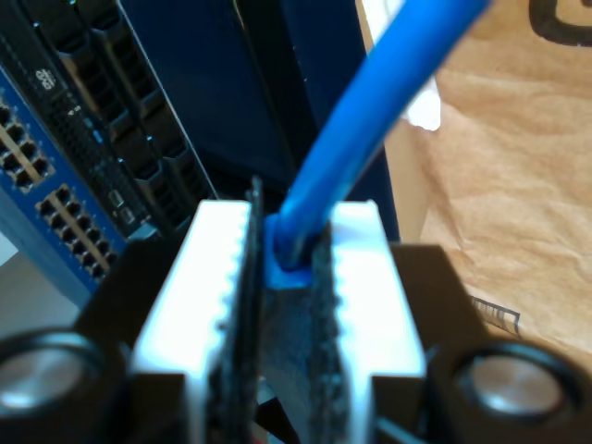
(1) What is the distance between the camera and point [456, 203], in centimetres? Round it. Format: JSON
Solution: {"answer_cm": 43}
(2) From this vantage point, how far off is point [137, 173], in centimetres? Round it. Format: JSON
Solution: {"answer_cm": 44}
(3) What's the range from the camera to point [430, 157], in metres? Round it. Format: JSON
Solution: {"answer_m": 0.43}
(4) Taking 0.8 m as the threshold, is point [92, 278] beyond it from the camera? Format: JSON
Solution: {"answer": false}
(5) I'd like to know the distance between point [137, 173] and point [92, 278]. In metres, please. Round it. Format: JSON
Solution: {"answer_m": 0.09}
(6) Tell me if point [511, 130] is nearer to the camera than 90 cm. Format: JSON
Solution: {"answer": true}
